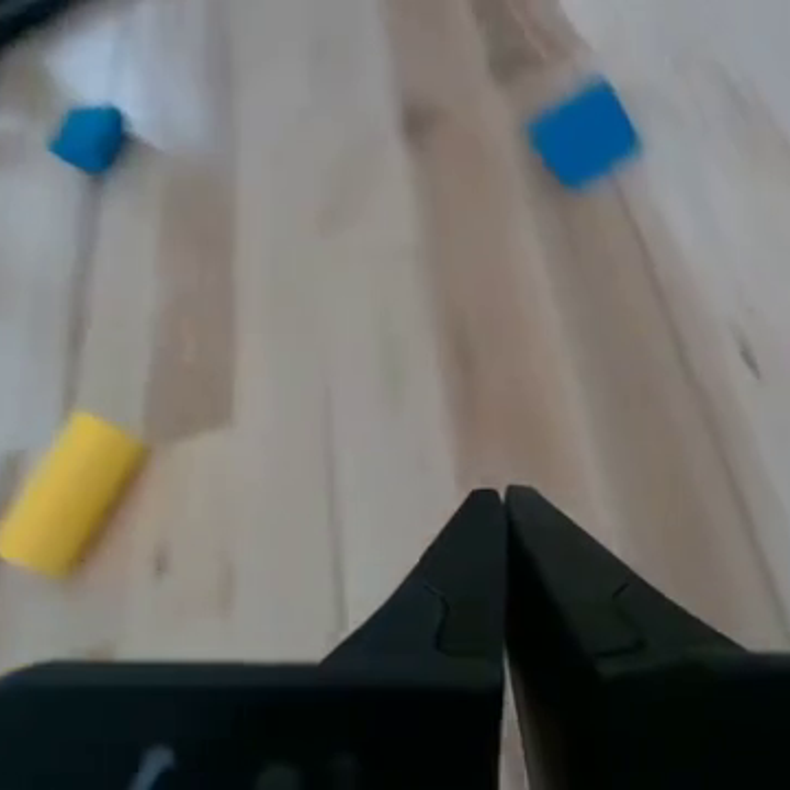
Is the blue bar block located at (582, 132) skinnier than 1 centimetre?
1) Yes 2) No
2
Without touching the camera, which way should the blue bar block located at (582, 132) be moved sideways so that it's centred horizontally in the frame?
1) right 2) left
2
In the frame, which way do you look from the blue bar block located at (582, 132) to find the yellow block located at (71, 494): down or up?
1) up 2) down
2
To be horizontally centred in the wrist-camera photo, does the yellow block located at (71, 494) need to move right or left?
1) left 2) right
2
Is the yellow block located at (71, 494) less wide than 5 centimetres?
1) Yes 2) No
1
